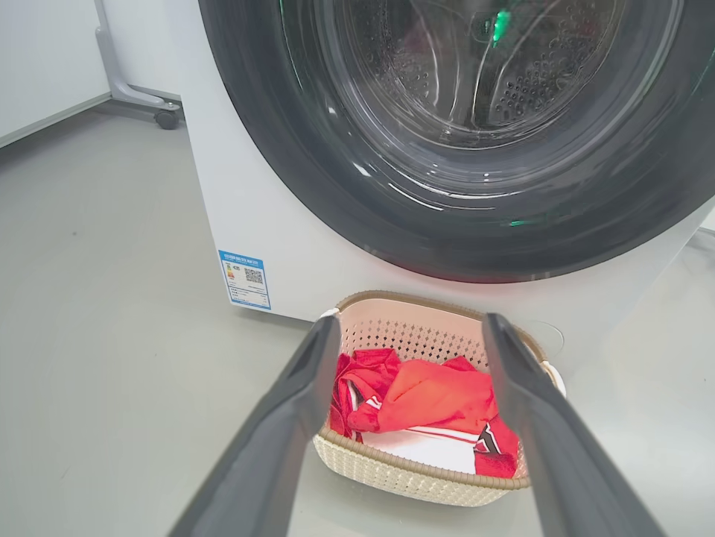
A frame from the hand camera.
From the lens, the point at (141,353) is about 50.5 centimetres away.
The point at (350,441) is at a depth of 33.6 centimetres.
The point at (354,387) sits 43.9 centimetres from the camera.
